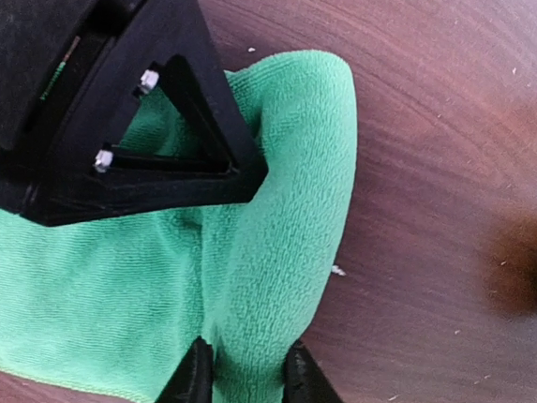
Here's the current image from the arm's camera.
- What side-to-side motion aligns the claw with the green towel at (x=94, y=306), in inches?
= left 2.7
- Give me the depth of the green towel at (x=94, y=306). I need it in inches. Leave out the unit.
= 4.9
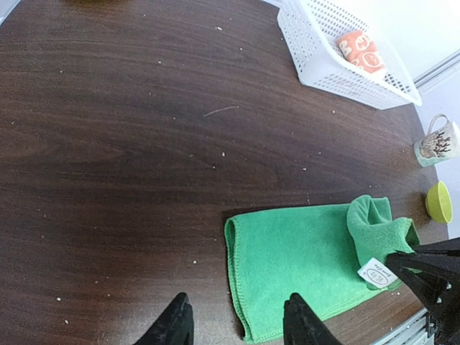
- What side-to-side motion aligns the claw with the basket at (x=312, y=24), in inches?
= right 4.2
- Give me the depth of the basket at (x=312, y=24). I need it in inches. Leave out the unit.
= 11.5
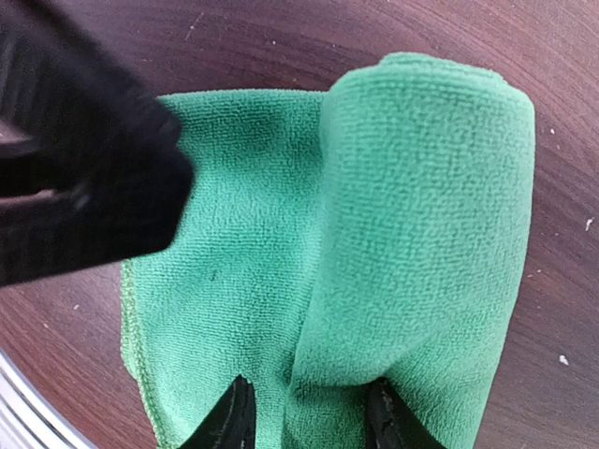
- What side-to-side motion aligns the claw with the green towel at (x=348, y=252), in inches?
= right 0.3
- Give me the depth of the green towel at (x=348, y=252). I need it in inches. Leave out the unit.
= 2.8
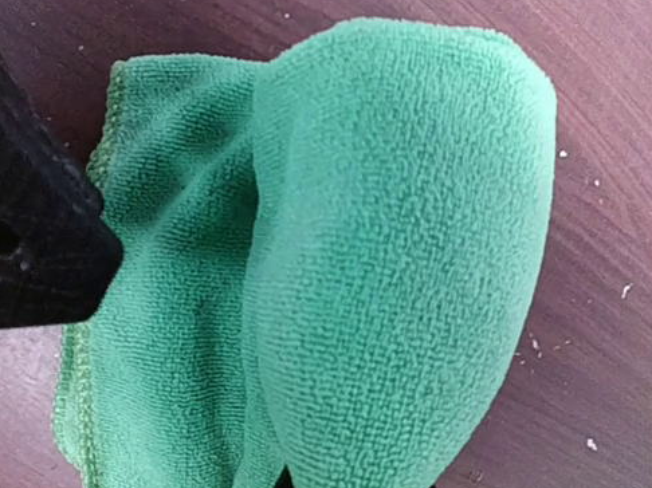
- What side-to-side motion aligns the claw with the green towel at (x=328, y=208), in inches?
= left 0.2
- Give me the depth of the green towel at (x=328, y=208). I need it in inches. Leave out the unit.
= 2.8
